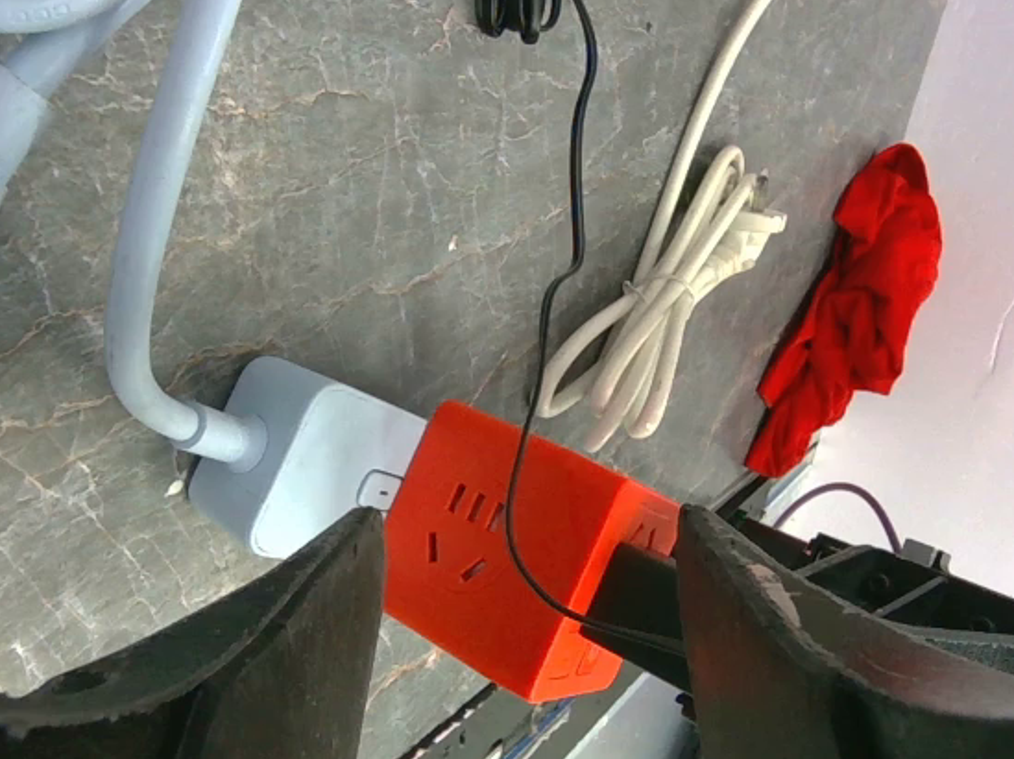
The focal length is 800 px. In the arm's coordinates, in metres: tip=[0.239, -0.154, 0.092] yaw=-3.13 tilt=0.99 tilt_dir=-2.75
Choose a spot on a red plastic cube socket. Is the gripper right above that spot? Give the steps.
Red plastic cube socket: pixel (462, 599)
Where the gripper would land: (301, 413)
Error right in the picture ≈ 0.013 m
Error up in the picture ≈ -0.051 m
Picture right, in the arm's axes = (cos(yaw), sin(yaw)) = (cos(-3.13), sin(-3.13)) = (-1.000, -0.012)
Picture up, in the arm's axes = (-sin(yaw), cos(yaw)) = (0.012, -1.000)
Move = error right * picture right + error up * picture up = 0.013 * (-1.000, -0.012) + (-0.051) * (0.012, -1.000) = (-0.014, 0.051) m
Goal = tip + move = (0.239, -0.154) + (-0.014, 0.051) = (0.225, -0.103) m
Length of the move = sqrt((-0.014)^2 + 0.051^2) = 0.053 m
Lined up (within 0.02 m)? 0.053 >= 0.02, so no
